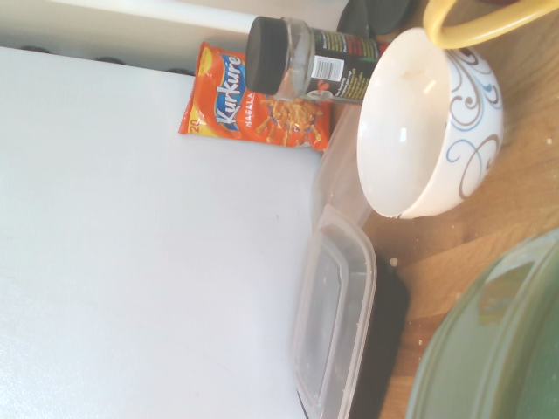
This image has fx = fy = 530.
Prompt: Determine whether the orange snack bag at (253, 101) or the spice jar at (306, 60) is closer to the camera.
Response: The spice jar is in front.

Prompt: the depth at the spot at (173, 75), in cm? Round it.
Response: It's 74 centimeters away.

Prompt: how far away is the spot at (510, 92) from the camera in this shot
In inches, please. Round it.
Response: Roughly 15 inches from the viewpoint.

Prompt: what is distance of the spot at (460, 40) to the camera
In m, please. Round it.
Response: Somewhere near 0.31 meters.

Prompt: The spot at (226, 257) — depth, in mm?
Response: It's roughly 676 millimeters from the lens.

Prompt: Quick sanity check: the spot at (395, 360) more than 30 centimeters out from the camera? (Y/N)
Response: Y

